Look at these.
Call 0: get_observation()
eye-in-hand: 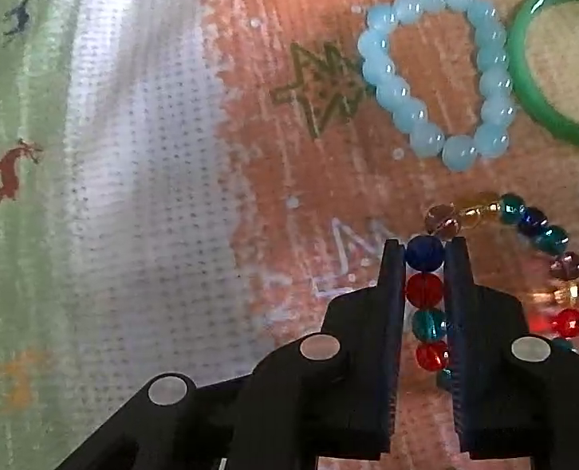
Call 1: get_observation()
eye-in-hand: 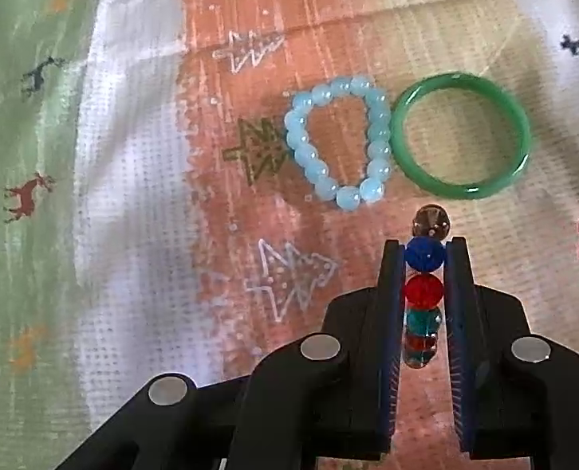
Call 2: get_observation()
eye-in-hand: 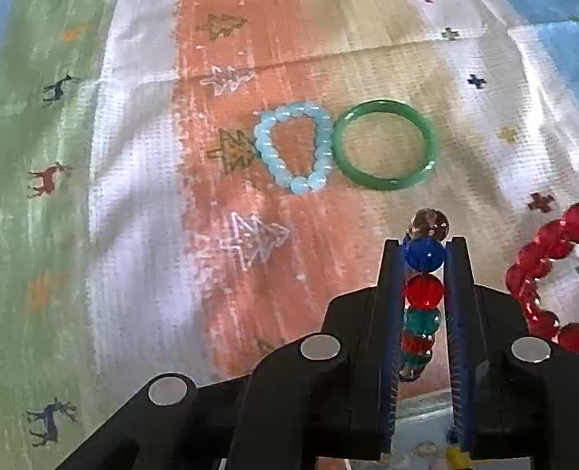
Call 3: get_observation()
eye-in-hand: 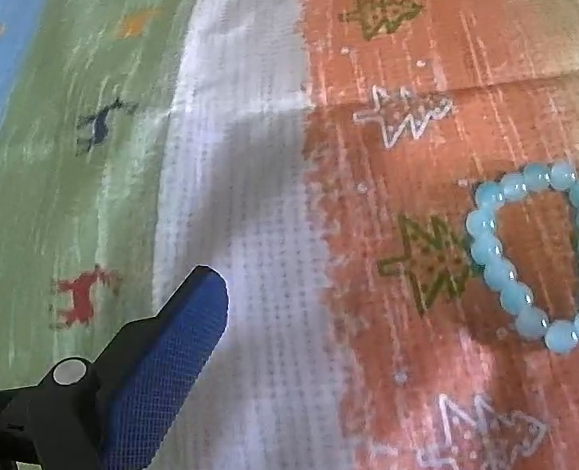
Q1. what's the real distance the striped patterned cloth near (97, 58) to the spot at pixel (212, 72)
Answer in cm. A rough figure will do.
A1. 8 cm.

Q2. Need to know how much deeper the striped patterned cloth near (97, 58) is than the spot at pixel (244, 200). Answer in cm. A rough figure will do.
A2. 6 cm.

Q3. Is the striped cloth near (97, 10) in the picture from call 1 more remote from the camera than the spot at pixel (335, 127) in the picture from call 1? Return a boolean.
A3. True

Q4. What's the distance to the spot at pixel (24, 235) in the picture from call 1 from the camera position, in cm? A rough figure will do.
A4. 24 cm.

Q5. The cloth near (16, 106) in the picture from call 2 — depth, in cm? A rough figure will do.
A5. 35 cm.

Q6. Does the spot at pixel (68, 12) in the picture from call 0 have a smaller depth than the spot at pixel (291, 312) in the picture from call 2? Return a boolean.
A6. True

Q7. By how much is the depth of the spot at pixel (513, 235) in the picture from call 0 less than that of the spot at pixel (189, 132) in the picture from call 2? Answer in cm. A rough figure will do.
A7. 19 cm.

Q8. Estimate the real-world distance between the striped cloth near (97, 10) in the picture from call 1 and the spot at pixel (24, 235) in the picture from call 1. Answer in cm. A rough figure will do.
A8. 16 cm.

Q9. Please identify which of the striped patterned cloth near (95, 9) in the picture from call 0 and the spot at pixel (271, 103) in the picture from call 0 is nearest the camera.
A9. The spot at pixel (271, 103) in the picture from call 0.

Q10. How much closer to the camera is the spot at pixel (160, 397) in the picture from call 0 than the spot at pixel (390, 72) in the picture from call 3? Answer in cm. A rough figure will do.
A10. 13 cm.

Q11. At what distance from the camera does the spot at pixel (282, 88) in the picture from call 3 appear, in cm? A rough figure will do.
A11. 22 cm.

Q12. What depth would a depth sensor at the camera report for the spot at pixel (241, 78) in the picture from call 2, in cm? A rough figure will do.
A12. 36 cm.

